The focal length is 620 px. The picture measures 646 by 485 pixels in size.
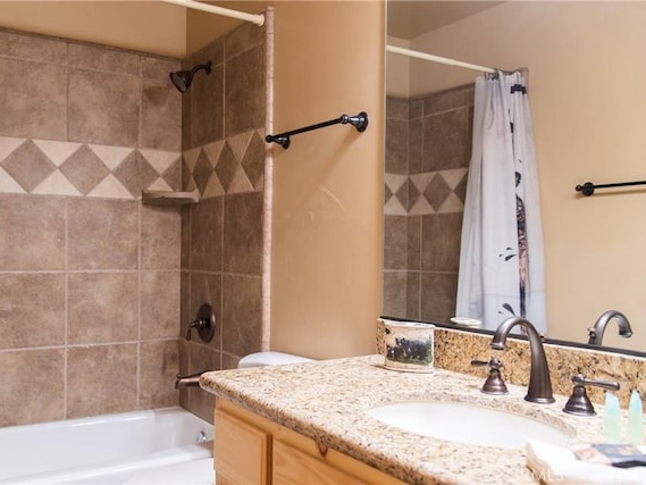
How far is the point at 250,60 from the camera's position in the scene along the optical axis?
2.41m

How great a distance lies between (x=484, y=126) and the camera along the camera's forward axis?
4.80ft

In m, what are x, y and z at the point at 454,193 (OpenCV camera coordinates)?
(0.33, -0.12, 1.53)

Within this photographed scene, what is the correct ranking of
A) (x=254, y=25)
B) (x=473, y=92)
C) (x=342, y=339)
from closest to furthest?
1. (x=473, y=92)
2. (x=342, y=339)
3. (x=254, y=25)

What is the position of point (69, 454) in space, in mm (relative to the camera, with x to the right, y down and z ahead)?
(-1077, 903, 2658)

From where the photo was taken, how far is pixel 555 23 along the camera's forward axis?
1.29 meters

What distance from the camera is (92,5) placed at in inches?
110

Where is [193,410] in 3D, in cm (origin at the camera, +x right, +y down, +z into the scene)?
(-59, 77, 286)

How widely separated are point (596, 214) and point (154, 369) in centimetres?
229

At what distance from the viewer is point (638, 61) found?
113 centimetres

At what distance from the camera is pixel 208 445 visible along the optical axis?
226 centimetres

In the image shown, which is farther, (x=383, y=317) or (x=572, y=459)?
(x=383, y=317)

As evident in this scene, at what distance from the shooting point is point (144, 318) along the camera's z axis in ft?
9.56

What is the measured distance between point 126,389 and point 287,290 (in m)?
1.16

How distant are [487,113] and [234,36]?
1.42 meters

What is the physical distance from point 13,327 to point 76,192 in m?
0.63

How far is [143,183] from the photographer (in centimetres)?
292

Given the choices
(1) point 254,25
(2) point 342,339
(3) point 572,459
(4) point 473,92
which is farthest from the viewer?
(1) point 254,25

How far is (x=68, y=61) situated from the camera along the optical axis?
275 cm

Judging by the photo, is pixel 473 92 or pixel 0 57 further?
pixel 0 57

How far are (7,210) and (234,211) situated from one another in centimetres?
98

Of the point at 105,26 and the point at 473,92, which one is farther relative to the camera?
the point at 105,26

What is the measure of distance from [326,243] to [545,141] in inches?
33.0
